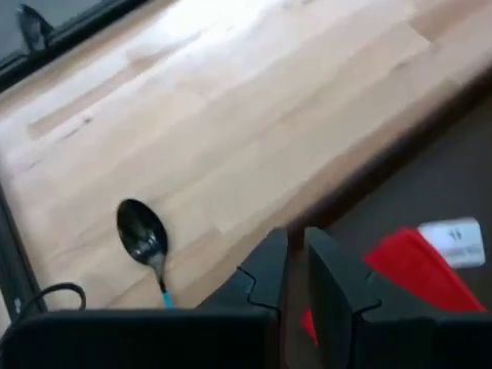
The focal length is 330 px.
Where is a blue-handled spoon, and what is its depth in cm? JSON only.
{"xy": [141, 232], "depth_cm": 30.3}
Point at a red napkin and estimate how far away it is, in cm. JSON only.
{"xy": [404, 257], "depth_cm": 26.8}
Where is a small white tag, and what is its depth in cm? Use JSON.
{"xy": [454, 237], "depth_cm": 28.1}
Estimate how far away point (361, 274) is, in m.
0.073
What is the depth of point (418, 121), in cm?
32.7
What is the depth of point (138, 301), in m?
0.302
